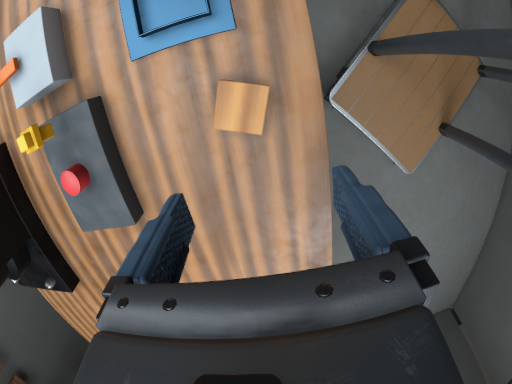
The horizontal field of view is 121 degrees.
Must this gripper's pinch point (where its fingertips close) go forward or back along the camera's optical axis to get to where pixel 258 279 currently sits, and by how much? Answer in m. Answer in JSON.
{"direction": "back", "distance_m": 0.088}

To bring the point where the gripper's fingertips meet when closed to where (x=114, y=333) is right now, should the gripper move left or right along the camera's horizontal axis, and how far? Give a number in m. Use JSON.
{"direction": "left", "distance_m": 0.043}

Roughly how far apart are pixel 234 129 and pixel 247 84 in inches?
2.55

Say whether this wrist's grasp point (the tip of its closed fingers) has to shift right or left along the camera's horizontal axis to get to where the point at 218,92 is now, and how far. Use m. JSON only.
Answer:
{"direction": "left", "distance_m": 0.052}

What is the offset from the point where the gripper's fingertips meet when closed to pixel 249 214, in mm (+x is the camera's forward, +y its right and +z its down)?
(253, -13, 34)

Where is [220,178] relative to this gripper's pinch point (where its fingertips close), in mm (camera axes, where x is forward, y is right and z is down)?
(223, -58, -26)

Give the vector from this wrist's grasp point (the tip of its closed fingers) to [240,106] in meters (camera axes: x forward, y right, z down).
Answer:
(0.157, -0.023, -0.119)

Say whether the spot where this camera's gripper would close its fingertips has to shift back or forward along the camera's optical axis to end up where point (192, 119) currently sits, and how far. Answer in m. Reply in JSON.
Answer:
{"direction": "forward", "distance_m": 0.178}

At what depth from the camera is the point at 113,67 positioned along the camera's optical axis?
0.29m

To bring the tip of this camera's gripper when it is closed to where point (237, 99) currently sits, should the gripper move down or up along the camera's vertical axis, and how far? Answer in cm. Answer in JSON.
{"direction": "up", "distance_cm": 12.8}

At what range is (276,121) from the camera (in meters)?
0.33

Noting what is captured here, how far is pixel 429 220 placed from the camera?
1.29 metres

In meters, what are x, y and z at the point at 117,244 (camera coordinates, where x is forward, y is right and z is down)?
(0.449, -0.295, 0.112)

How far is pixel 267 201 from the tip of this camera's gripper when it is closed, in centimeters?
24.2

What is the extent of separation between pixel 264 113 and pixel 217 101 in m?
0.07

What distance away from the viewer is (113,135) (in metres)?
0.34

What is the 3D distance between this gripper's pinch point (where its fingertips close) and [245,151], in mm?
212

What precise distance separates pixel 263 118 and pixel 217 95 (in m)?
0.07

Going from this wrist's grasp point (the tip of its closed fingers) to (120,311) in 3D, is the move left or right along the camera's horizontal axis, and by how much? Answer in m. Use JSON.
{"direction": "left", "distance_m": 0.044}

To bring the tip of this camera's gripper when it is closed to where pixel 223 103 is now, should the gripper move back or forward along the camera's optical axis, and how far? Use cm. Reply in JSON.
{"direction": "forward", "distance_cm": 15.5}
